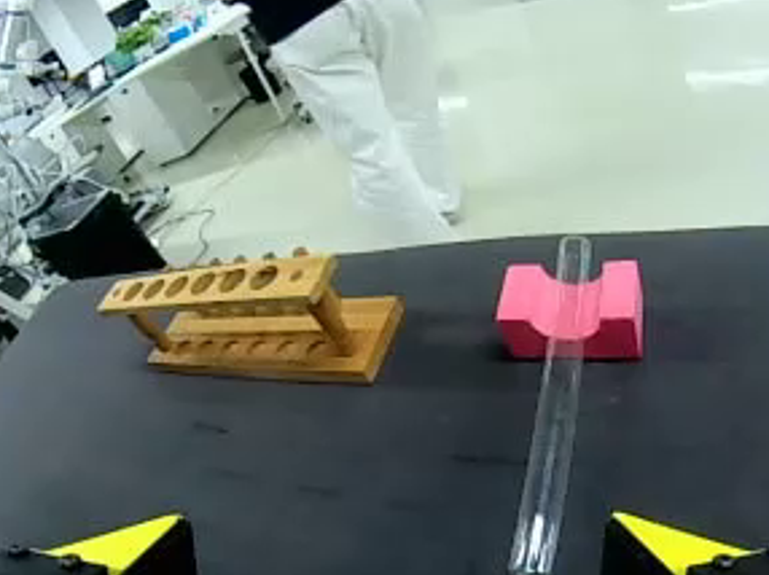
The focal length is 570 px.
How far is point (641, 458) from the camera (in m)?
0.27
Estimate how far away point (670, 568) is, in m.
0.08
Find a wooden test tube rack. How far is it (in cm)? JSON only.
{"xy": [272, 302], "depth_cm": 33.6}
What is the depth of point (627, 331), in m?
0.29
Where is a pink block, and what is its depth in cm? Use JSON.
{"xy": [536, 315], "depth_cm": 31.4}
